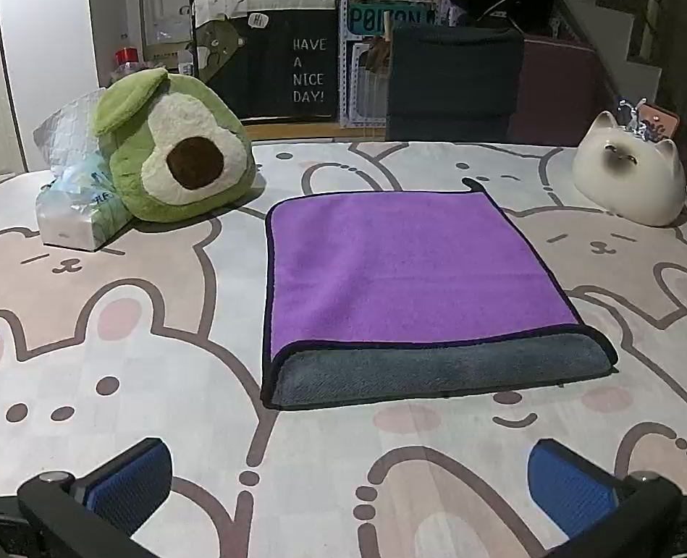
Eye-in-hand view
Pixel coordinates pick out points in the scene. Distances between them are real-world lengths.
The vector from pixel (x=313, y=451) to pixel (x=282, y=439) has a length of 0.025 m.
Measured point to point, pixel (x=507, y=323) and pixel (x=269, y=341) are 0.211 m apart.
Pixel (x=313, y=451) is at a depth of 0.359 m.
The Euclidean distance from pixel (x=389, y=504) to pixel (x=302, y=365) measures 0.125 m.
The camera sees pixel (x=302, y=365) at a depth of 0.400 m.
